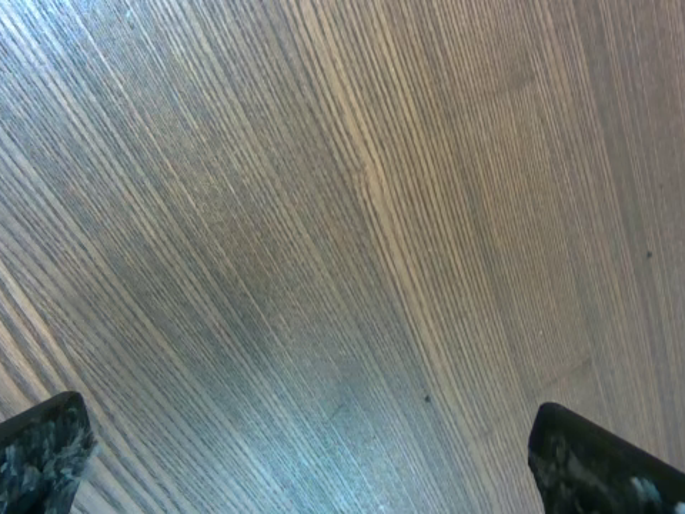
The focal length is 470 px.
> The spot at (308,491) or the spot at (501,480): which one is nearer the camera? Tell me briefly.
The spot at (308,491) sits closer.
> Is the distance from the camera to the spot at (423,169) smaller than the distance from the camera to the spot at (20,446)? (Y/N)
N
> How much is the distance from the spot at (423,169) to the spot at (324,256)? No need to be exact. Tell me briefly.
Around 57 millimeters, point to point.
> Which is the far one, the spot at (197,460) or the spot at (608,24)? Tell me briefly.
The spot at (608,24) lies farther out.
